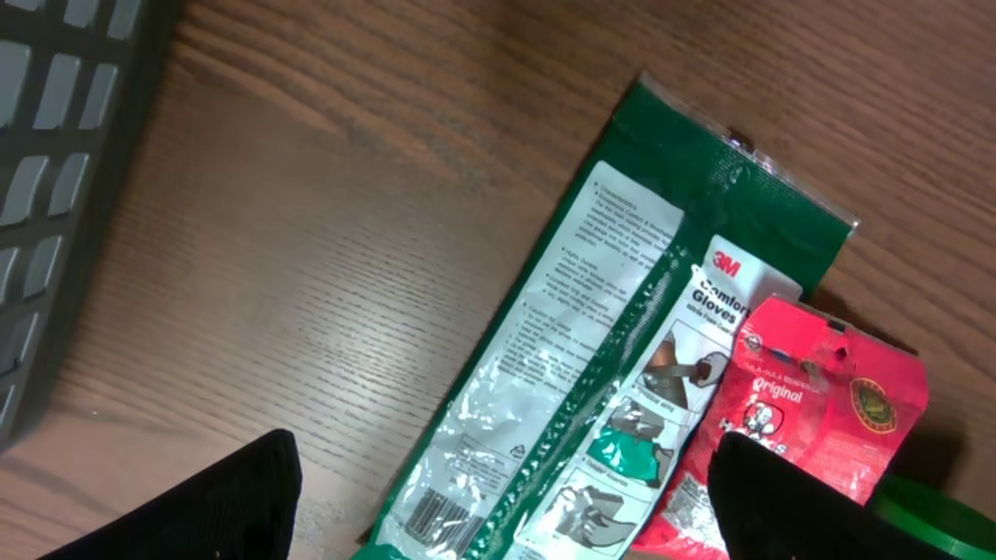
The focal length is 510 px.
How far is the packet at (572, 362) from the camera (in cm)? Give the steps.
True span ≈ 11.9 cm
Edge pixels: (497, 315), (686, 435)
Span in pixels = √((686 − 497)² + (435 − 315)²) = 224 px
Distance = focal length × true span ÷ span in pixels = 510 × 11.9 ÷ 224 = 27.1 cm
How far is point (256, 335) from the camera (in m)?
0.27
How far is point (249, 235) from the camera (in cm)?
25.4
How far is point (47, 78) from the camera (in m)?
0.16
